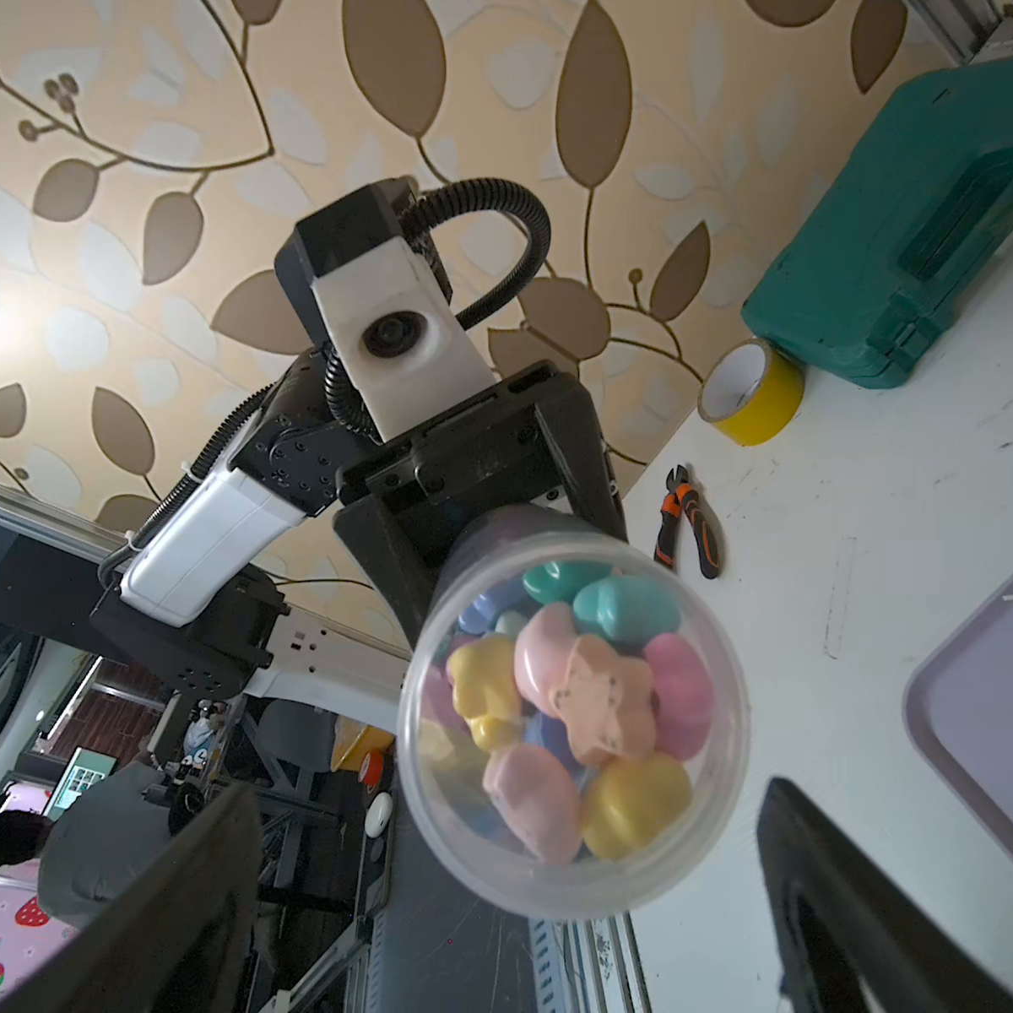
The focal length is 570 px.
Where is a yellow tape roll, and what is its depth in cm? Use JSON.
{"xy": [753, 388], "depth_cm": 57.5}
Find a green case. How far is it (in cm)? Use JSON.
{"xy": [983, 132], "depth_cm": 41.6}
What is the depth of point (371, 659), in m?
0.540
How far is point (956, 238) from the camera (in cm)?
43.4
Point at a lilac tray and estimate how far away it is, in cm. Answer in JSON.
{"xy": [995, 690], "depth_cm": 32.0}
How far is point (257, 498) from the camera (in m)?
0.358
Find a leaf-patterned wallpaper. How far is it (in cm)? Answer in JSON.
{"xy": [50, 170], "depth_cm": 59.1}
